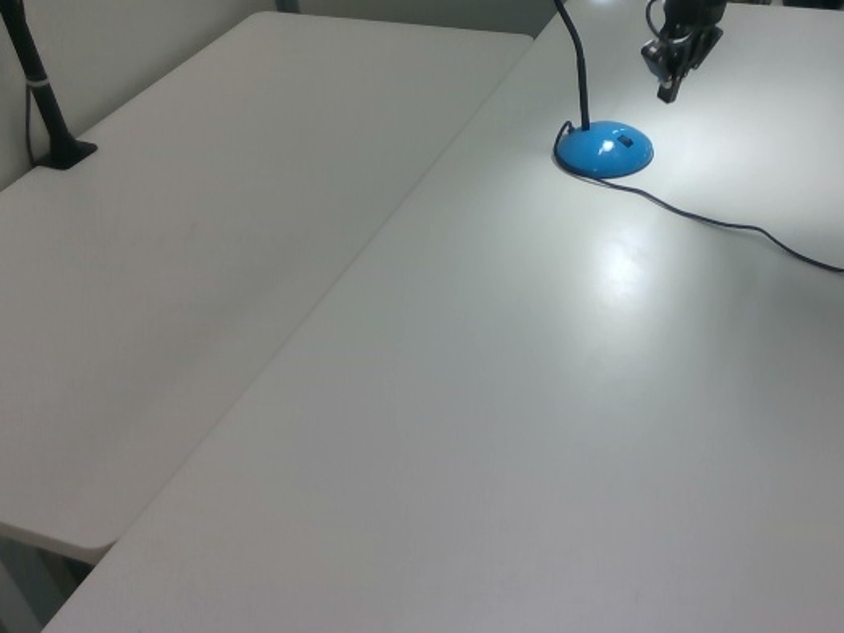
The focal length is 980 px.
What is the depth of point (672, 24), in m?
1.171
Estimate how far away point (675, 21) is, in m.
1.166
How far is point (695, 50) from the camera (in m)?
1.220
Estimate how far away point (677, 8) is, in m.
1.156
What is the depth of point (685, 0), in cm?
114.3
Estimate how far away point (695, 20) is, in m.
1.156
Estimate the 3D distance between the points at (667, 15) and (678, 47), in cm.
4.7
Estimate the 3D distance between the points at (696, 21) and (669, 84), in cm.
11.1
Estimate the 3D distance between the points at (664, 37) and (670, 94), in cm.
9.5
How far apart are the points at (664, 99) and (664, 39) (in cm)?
10.0
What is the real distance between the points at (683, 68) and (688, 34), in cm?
5.5
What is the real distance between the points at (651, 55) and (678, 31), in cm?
4.3
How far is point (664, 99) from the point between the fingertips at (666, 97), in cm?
1.7
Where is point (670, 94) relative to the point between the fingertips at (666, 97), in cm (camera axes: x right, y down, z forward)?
0.3, -0.1, -2.0
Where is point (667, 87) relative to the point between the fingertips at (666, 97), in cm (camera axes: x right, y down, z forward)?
-0.2, -0.8, -2.8
